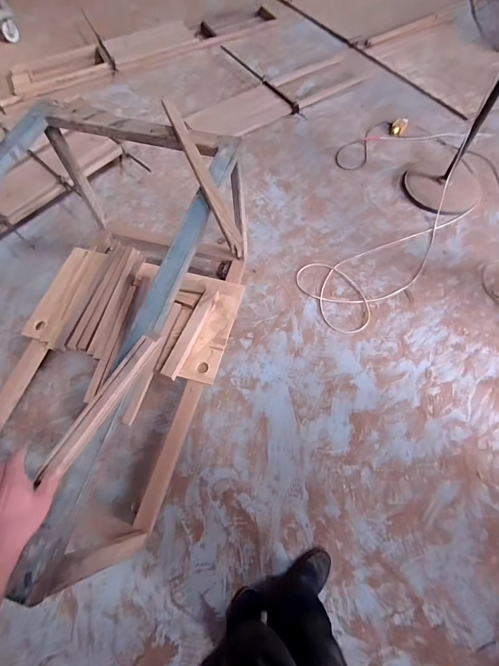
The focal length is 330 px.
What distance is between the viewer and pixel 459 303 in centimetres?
148.7

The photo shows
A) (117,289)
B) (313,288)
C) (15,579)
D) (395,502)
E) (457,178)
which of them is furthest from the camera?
(457,178)

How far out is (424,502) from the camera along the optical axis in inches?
46.20

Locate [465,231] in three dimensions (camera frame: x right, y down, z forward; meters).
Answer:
(1.088, -0.513, 1.644)

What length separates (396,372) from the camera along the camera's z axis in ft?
4.498

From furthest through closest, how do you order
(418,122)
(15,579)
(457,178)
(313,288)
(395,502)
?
1. (418,122)
2. (457,178)
3. (313,288)
4. (395,502)
5. (15,579)

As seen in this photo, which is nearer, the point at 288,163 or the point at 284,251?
the point at 284,251

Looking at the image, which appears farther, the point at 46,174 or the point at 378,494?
the point at 46,174

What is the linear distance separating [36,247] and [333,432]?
1.760 meters

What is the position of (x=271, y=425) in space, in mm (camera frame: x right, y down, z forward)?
(86, 370, 1305)

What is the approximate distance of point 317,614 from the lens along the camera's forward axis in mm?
798

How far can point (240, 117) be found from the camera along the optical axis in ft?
6.902

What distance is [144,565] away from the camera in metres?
1.110

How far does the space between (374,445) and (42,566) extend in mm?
1100

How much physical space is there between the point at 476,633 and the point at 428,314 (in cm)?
112.3

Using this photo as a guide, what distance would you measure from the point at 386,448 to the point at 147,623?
3.260 ft

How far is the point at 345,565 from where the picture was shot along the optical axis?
109.9cm

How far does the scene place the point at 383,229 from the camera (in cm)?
168.7

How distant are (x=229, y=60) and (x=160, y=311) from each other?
2.393 m

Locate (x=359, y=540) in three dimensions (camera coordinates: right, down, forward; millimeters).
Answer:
(380, 719, 1130)

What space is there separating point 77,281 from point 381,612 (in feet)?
5.385

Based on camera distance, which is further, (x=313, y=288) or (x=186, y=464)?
(x=313, y=288)

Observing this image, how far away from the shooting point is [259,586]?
107.8 centimetres
